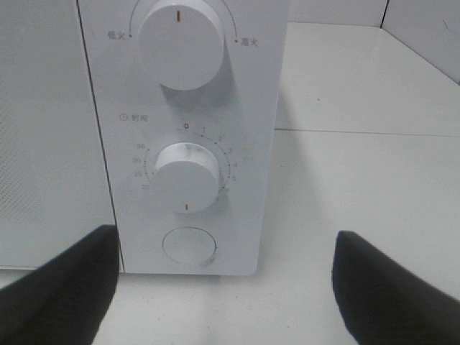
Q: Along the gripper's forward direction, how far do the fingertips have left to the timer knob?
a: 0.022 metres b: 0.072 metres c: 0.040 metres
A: b: 0.072 metres
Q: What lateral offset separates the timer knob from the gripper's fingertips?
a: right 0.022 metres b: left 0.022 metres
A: b: left 0.022 metres
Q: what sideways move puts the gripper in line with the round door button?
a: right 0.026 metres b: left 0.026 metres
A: b: left 0.026 metres
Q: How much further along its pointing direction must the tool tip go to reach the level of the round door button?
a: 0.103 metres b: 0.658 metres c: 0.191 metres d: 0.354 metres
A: a: 0.103 metres
